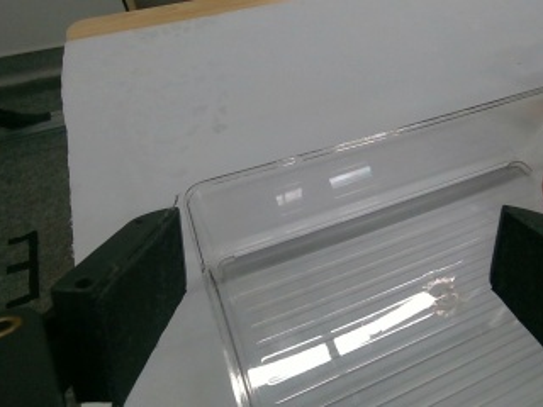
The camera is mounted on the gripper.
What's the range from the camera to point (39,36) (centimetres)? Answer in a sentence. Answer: Looking through the camera, point (39,36) is about 128 cm away.
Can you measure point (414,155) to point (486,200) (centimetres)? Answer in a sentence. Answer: The segment joining point (414,155) and point (486,200) has a length of 6 cm.
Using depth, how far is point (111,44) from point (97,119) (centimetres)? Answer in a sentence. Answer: Taking depth into account, point (111,44) and point (97,119) are 11 cm apart.
